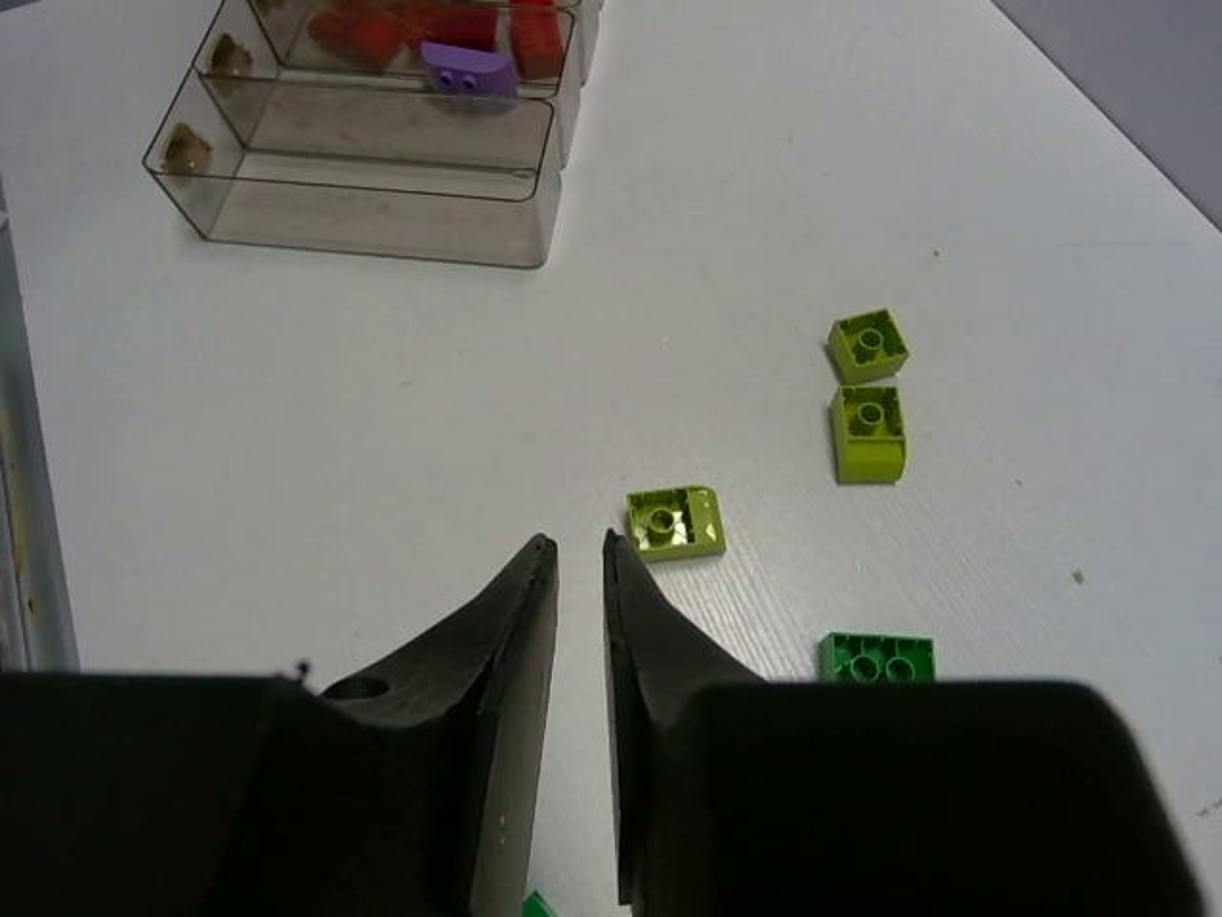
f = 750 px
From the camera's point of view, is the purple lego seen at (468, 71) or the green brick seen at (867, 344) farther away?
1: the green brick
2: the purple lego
2
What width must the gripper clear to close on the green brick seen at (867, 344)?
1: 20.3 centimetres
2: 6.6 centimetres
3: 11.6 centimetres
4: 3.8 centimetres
4
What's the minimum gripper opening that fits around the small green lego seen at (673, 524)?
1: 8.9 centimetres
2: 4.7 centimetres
2
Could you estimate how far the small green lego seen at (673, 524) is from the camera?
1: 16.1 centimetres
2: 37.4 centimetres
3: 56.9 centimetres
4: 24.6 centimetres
2
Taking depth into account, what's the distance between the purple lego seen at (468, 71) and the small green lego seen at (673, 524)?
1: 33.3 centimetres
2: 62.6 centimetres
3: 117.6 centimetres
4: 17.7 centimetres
1
